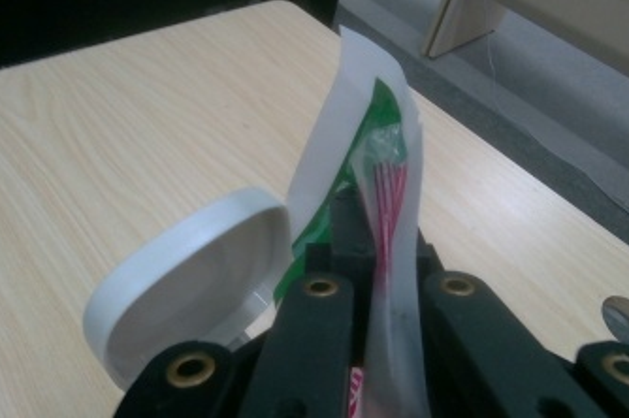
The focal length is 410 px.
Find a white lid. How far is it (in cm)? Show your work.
Position in the image: (189, 290)
Edges: (93, 352), (286, 231)
Span in the image = sqrt((286 - 93)**2 + (352 - 231)**2) = 228 px
Physical span ~ 6.9 cm
Distance = focal length * physical span / span in the image = 410 * 6.9 / 228 = 12.4 cm
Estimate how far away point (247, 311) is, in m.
0.17
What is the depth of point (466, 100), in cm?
164.9
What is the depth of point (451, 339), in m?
0.06
